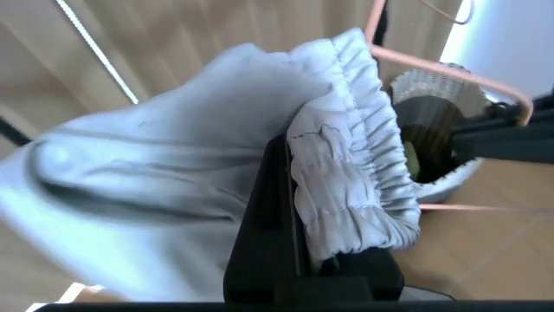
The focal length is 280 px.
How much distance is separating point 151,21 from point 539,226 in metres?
1.49

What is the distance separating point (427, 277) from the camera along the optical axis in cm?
103.0

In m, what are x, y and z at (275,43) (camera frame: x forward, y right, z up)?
(0.883, 0.009, 0.350)

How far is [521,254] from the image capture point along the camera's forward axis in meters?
1.03

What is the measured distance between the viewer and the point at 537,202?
1114 mm

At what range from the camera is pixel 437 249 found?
1.08 meters

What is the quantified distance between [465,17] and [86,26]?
4.678 feet

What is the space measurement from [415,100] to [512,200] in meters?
0.58

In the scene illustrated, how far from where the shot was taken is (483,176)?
1.21 metres

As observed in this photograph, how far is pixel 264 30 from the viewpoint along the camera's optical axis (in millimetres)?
829

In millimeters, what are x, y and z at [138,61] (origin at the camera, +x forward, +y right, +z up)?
(691, -328, 229)

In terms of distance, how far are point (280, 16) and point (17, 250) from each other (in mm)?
1122

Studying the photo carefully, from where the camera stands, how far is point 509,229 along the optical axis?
3.537 feet

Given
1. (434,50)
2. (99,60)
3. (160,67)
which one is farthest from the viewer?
(434,50)

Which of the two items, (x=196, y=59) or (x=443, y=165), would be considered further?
(x=443, y=165)

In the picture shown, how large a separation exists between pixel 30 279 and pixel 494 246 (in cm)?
174.4

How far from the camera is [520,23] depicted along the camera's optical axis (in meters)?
1.08

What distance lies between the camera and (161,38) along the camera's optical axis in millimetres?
694

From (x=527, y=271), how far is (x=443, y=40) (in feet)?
3.37

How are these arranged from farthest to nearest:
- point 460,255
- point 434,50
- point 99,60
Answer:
point 434,50 > point 460,255 > point 99,60

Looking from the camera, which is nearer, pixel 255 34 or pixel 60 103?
pixel 60 103

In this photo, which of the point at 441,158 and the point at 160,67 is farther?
the point at 441,158

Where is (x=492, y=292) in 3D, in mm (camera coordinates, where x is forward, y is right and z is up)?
(974, 772, -479)
